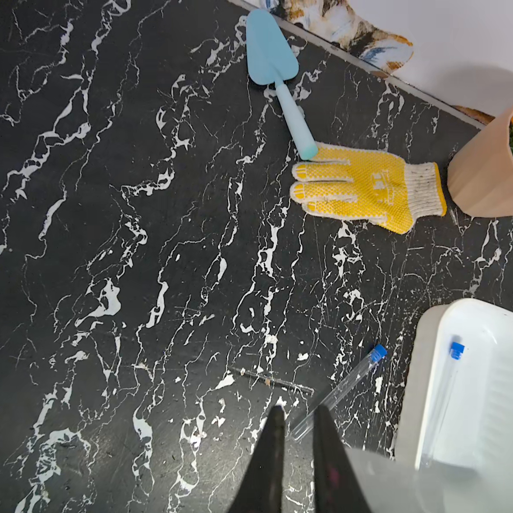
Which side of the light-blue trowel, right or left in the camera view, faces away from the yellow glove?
left
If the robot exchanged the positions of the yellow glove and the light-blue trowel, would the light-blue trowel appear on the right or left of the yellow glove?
right
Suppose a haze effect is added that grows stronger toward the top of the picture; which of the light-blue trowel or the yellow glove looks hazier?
the light-blue trowel
